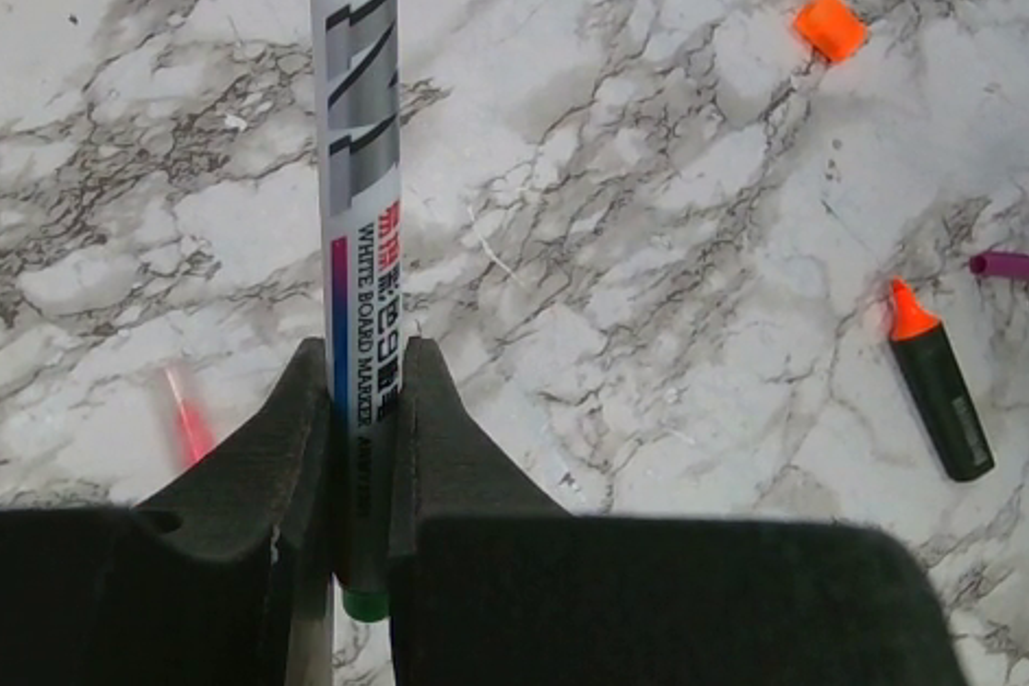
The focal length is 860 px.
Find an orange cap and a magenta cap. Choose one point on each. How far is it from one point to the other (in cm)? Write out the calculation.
Orange cap: at (829, 22), depth ≈ 42.5 cm
Magenta cap: at (992, 263), depth ≈ 43.5 cm
Offset across the image ≈ 15.0 cm
Depth offset = 43.5 - 42.5 = 1.0 cm
Straight-line distance = √(offset across the image² + depth offset²) = √(15.0² + 1.0²) = 15.0 cm
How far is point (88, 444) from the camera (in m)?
0.29
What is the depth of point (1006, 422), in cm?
42.3
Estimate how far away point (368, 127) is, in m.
0.10
